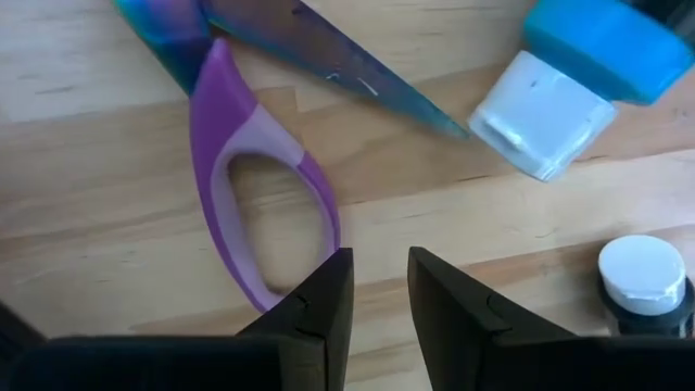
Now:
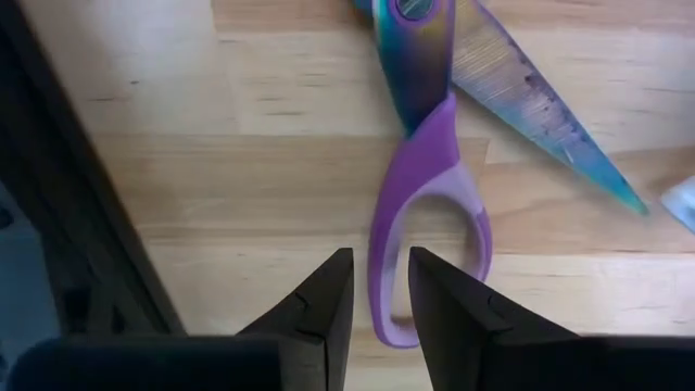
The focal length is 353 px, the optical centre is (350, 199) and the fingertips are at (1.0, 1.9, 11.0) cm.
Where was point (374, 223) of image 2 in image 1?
[200, 194]
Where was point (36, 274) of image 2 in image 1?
out of view
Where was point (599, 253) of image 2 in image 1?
[449, 185]
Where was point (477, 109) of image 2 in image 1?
[264, 54]
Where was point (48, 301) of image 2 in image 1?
out of view
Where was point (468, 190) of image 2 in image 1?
[279, 142]
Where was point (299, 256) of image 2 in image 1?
[151, 246]
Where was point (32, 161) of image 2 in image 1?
out of view
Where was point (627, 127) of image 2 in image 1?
[424, 52]
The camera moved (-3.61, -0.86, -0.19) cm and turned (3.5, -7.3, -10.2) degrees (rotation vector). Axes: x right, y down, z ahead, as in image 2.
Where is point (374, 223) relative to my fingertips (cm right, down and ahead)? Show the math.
Same point in image 1: (200, 194)
Lens distortion: small
Without the rotation = (200, 194) rotated by (-3.5, 7.3, 10.2) degrees = (252, 194)
Disparity in x = 252 - 374 = -122 px
Pixels from centre = 252 - 350 = -98 px
Depth = (focal length * move right - pixels from centre * move ahead) / disparity = (353 * (-3.61) - (-98) * (-0.19)) / (-122) = (-1274.33 - 18.62) / (-122) = -1292.95 / (-122) = 10.6 cm
Right of the camera = (x - centre x) * depth / focal length = (374 - 350) * 10.6 / 353 = 0.7 cm
Down from the camera = (y - centre y) * depth / focal length = (223 - 199) * 10.6 / 353 = 0.7 cm
Offset = (right, down, depth) - fingertips = (0.7, 0.7, 10.6) - (1.0, 1.9, 11.0) = (-0.3, -1.2, -0.4) cm
Between the fingers? maybe
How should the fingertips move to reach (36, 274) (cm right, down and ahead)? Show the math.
Same point in image 1: out of view, so can't triangulate
Depth by eye ~ 10.1 cm
Right of the camera = (x - centre x) * depth / focal length = (36 - 350) * 10.1 / 353 = -9.0 cm
Down from the camera = (y - centre y) * depth / focal length = (274 - 199) * 10.1 / 353 = 2.1 cm
Offset = (right, down, depth) - fingertips = (-9.0, 2.1, 10.1) - (1.0, 1.9, 11.0) = (-10.0, 0.2, -0.9) cm
Between the fingers? no
